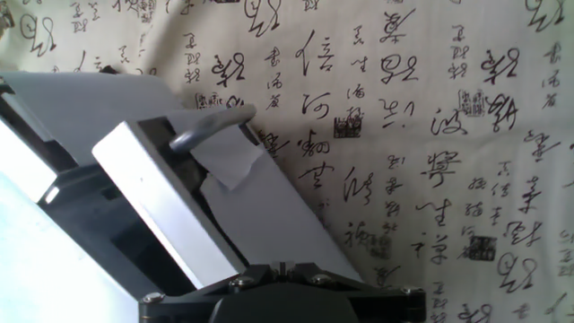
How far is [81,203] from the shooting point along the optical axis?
0.274 metres

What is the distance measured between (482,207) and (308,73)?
25.2 cm

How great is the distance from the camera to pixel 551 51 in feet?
1.402

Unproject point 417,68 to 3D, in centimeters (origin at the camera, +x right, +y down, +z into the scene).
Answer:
(14.0, -9.8, 44.7)

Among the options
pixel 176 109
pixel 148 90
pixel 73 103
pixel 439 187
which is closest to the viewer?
pixel 73 103

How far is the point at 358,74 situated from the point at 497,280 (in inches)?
11.55

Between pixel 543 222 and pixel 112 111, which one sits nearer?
pixel 112 111

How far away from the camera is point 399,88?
45.1cm

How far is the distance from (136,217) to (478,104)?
364 millimetres

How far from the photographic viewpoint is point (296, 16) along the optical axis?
45.2 cm

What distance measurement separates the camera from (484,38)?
0.433 metres

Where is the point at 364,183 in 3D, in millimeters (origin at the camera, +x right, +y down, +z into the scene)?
(88, 30, 478)

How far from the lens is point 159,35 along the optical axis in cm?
47.0

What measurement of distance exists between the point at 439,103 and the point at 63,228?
376 mm

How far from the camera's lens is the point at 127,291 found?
0.809ft

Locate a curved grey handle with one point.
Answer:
(208, 127)

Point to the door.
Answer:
(166,202)

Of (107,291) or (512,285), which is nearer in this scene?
(107,291)

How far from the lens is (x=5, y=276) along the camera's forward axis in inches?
9.88
